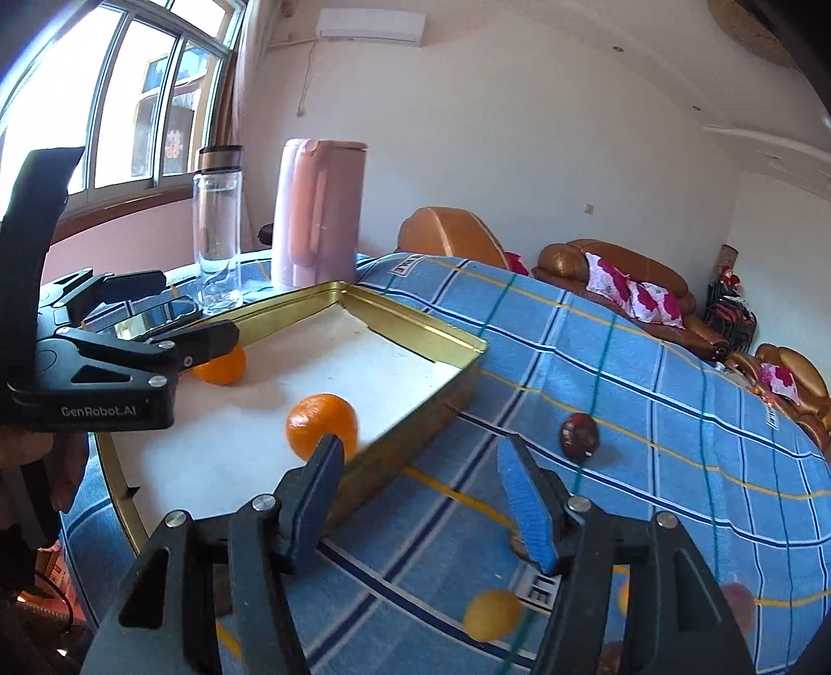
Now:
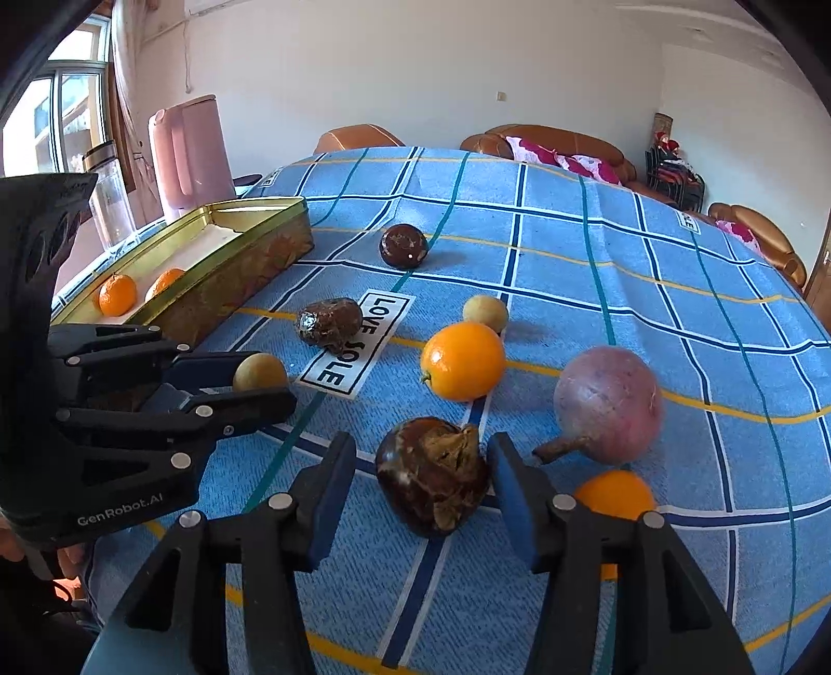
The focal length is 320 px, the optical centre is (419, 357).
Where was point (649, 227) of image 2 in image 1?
[745, 424]
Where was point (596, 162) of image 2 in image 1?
[663, 292]
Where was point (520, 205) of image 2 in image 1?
[655, 391]
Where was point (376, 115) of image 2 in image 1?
[470, 200]
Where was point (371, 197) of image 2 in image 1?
[521, 339]
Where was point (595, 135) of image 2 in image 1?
[665, 262]
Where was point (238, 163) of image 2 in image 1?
hidden
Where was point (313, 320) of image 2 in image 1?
hidden
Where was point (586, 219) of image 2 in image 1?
[702, 415]
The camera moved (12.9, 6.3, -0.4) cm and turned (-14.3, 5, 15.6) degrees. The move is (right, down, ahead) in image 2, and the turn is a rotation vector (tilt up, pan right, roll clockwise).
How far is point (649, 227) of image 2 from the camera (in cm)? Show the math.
Match in image 1: (745, 424)
Lens distortion: too large to triangulate
Estimated depth: about 28.0 cm
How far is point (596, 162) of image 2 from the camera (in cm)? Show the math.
Match in image 1: (663, 292)
Lens distortion: too large to triangulate
Estimated depth: about 210.8 cm
